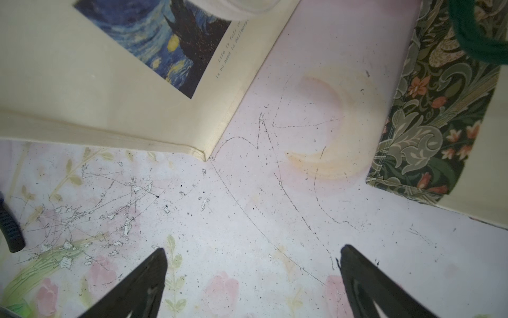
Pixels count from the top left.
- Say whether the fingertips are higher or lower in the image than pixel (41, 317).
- In the image, the fingertips appear higher than pixel (41, 317).
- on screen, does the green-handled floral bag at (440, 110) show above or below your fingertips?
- In the picture, the green-handled floral bag at (440, 110) is above the fingertips.
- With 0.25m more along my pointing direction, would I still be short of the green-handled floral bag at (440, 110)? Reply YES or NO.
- NO
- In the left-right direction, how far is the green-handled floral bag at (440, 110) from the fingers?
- Estimate: 8in to the right.
